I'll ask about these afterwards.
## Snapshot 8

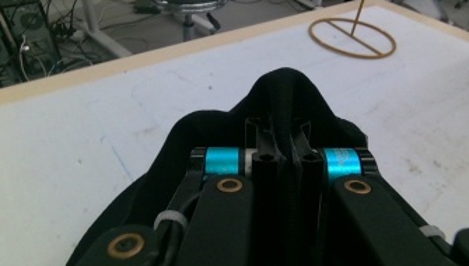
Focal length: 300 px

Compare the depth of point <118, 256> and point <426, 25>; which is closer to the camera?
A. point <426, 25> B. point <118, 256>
B

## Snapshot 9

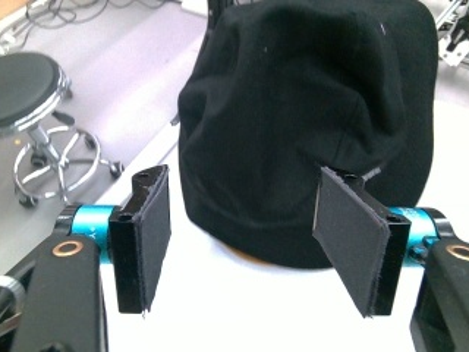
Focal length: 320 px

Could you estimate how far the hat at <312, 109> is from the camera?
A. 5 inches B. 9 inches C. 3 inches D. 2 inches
B

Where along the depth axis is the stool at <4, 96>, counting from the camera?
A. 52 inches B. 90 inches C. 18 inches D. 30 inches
D

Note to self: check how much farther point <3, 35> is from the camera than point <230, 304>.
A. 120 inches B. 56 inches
B

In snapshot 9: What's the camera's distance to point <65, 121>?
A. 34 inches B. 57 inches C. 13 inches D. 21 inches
A

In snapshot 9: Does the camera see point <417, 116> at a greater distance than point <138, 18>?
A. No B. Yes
A

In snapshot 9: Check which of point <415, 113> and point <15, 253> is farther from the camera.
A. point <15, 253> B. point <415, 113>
A

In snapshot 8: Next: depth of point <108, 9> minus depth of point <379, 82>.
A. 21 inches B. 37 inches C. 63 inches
C

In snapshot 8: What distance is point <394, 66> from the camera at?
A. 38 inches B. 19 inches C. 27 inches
B

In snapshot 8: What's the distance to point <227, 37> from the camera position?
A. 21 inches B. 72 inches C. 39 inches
A

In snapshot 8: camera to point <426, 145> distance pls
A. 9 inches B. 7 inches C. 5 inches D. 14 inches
D

